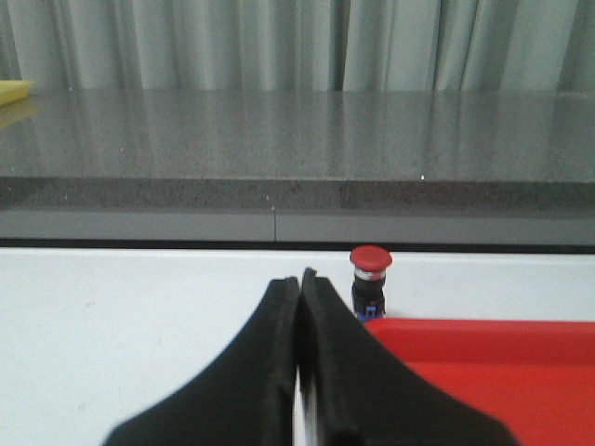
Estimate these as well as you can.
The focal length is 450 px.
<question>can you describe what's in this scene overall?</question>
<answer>a dark, blurry gripper reaches in from the bottom over a white surface. there's a big red flat or box-like thing at the lower right, with a small dark cylinder with a red top just behind it. grey panels run across the back, and a bit of something yellow shows at the upper left.</answer>
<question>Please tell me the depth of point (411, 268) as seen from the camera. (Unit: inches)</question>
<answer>21.5 inches</answer>
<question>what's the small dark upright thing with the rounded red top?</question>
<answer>a small cylinder, maybe a capped container</answer>
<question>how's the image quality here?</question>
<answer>it's evenly bright but a bit soft, with the gripper up close looking dark and blurry.</answer>
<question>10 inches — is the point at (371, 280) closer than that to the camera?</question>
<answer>No</answer>
